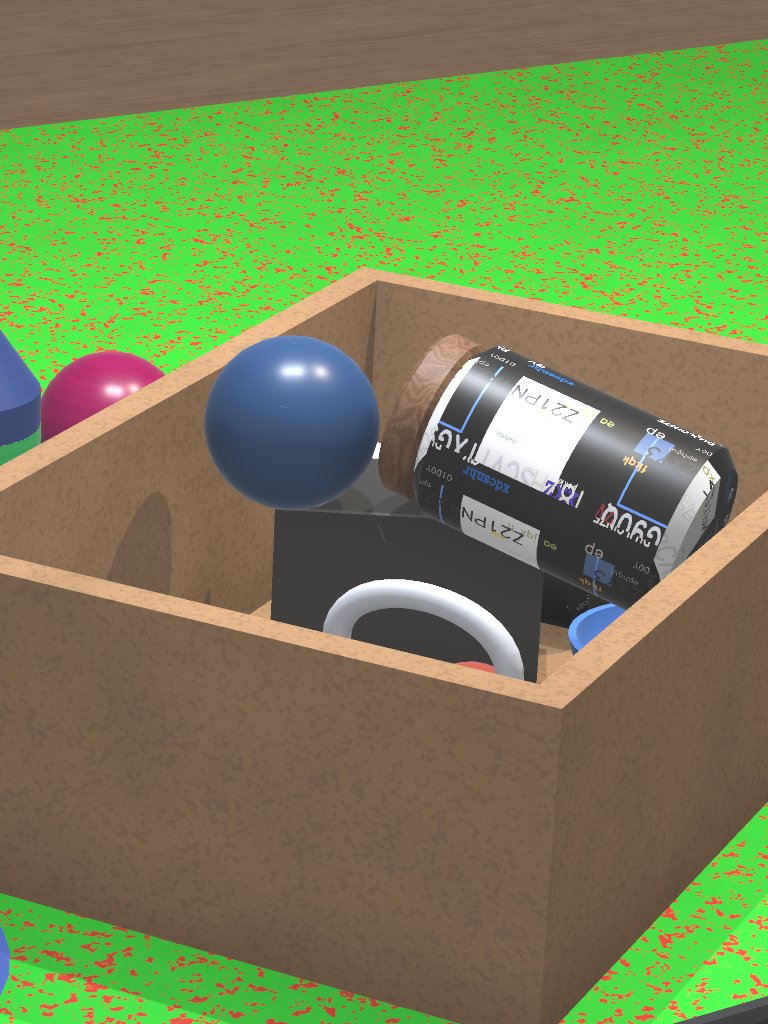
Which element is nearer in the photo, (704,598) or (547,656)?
(704,598)

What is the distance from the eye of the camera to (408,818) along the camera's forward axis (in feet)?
3.780

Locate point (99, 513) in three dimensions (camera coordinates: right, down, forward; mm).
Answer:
(-107, 1, 1337)

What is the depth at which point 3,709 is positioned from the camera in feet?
3.979

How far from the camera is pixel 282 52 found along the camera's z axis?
5.444 m

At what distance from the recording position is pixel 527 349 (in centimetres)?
149.9

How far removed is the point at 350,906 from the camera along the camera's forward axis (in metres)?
1.173

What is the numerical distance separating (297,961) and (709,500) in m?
0.240

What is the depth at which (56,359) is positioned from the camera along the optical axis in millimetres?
1773

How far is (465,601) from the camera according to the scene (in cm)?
121.7

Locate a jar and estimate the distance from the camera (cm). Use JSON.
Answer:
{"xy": [553, 469], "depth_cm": 129.8}

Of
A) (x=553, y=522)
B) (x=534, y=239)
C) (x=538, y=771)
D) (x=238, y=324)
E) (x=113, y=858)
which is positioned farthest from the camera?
(x=534, y=239)

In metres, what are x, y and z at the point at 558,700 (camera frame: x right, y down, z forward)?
(0.055, 0.059, 1.120)

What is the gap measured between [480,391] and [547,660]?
17.0 cm

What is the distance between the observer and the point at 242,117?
87.48 inches

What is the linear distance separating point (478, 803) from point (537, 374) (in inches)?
9.26

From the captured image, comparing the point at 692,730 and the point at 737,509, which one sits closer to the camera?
the point at 692,730

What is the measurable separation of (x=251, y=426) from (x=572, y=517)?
126mm
